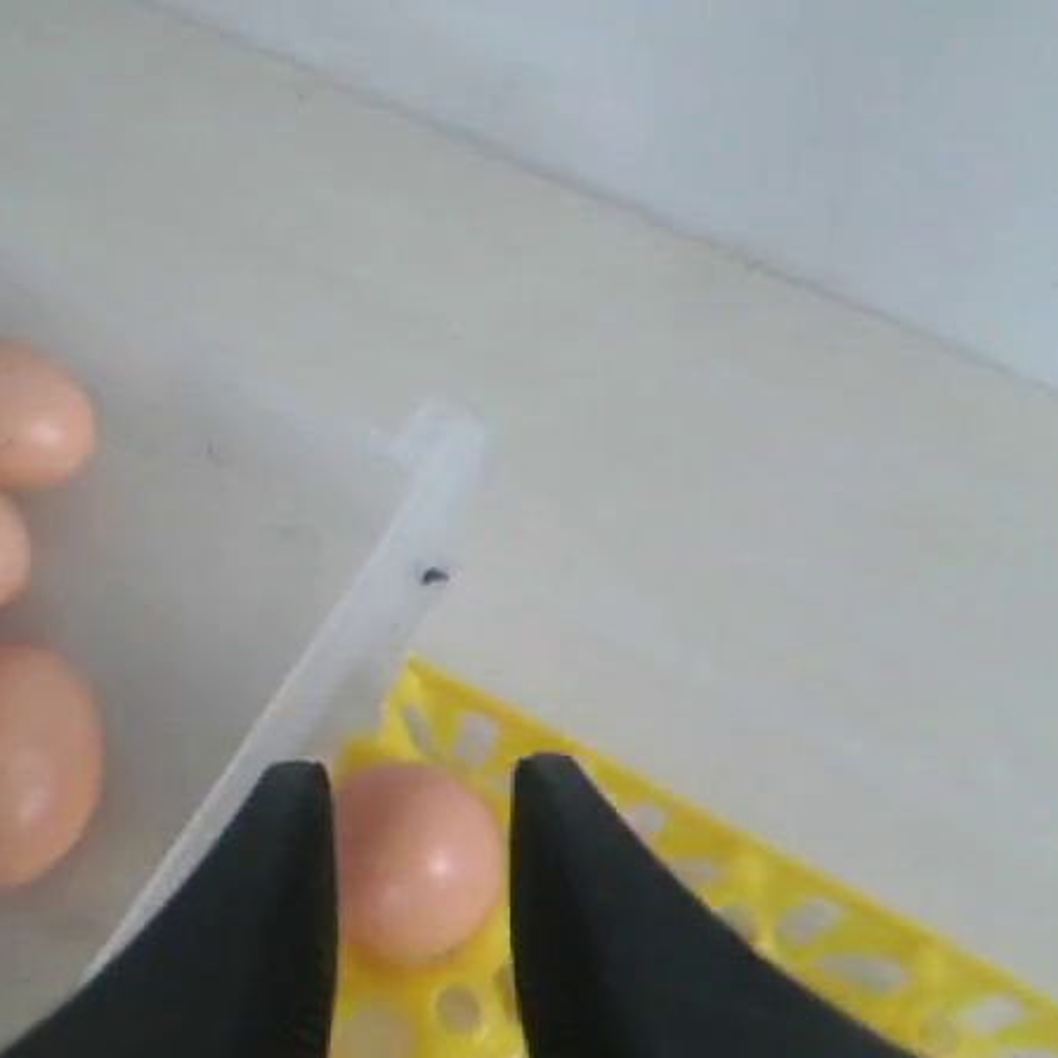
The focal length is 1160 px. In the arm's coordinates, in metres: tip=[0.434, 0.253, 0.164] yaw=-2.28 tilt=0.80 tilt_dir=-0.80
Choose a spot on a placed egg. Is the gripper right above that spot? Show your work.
Placed egg: at (414, 856)
Spot straight below the gripper: (316, 976)
Gap right in the picture ≈ 0.015 m
Gap up in the picture ≈ 0.018 m
Picture right, in the arm's axes = (cos(yaw), sin(yaw)) = (cos(-2.28), sin(-2.28)) = (-0.651, -0.759)
Picture up, in the arm's axes = (-sin(yaw), cos(yaw)) = (0.759, -0.651)
Move = gap right × picture right + gap up × picture up = 0.015 × (-0.651, -0.759) + 0.018 × (0.759, -0.651) = (0.004, -0.023) m
Goal = tip + move = (0.434, 0.253) + (0.004, -0.023) = (0.438, 0.230) m
Distance to move = √(0.004² + (-0.023)²) = 0.023 m
Lined up (within 0.02 m)? 0.023 ≥ 0.02, so no
